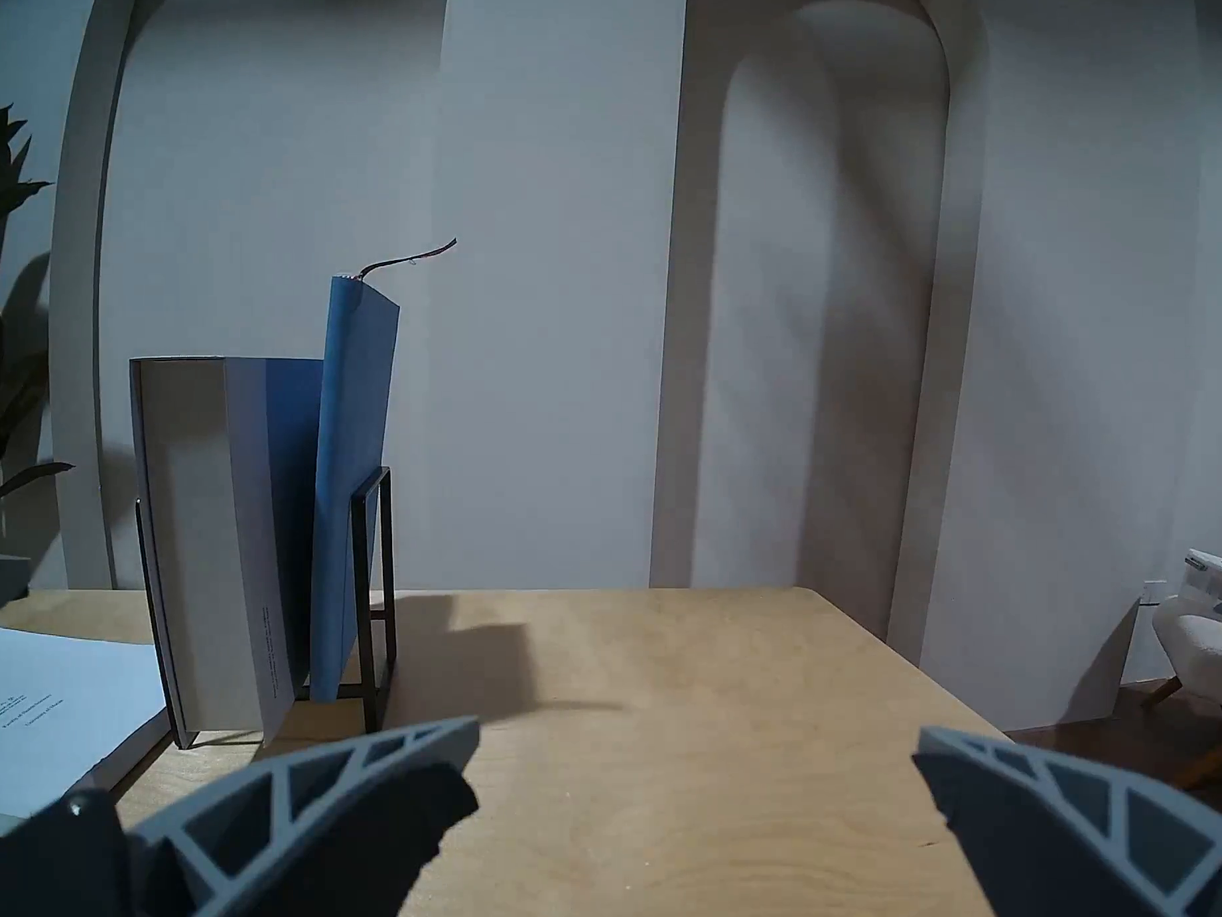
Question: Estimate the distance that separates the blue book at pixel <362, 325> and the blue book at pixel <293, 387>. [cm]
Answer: It's about 5.1 cm.

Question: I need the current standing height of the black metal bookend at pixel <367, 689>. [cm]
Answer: Its top is 13.5 cm up.

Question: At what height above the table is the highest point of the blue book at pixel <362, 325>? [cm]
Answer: Its top is 23.4 cm up.

